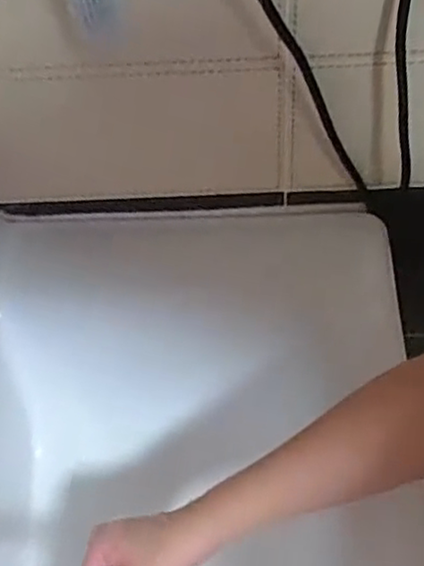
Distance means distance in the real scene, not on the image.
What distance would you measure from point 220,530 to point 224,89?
1.102ft

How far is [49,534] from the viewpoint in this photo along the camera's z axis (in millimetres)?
662

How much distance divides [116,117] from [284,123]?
14.3 cm

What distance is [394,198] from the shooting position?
65.4cm

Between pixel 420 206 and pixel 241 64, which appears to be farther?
pixel 420 206

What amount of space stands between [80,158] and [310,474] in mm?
345

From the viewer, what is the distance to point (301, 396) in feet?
2.45

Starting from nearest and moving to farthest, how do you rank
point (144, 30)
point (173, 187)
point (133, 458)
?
point (144, 30), point (173, 187), point (133, 458)

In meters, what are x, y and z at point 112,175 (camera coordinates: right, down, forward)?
(-0.092, -0.099, 0.640)

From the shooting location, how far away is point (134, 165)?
627mm

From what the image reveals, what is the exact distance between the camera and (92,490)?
69.4 centimetres

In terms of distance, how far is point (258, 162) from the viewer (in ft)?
2.05

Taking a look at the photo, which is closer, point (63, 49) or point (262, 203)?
point (63, 49)

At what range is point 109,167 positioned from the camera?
0.63m

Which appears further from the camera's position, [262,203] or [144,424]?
[144,424]

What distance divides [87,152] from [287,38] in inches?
8.65

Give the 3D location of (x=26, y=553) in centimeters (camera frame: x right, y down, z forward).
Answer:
(-17.2, 25.1, 64.5)

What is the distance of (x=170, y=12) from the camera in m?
0.49

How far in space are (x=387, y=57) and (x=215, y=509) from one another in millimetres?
360

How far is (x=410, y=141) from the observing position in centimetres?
59.7

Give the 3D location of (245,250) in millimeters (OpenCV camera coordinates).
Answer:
(35, -33, 699)

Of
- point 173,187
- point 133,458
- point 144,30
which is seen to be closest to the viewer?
point 144,30

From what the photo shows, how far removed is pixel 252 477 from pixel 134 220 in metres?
0.31
